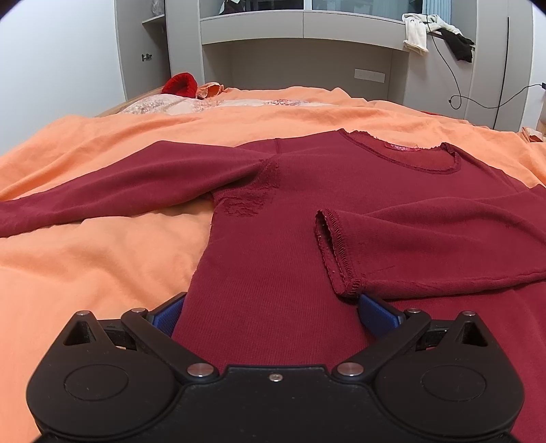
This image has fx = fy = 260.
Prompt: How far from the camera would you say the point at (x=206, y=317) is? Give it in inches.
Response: 5.0 in

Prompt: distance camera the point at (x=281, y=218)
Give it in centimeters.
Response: 21.6 cm

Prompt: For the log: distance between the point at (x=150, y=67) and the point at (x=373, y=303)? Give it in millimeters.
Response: 2247 mm

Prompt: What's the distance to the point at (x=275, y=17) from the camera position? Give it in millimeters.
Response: 1154 mm

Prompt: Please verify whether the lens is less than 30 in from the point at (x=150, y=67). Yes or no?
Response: No

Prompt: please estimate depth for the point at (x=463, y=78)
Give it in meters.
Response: 1.082 m

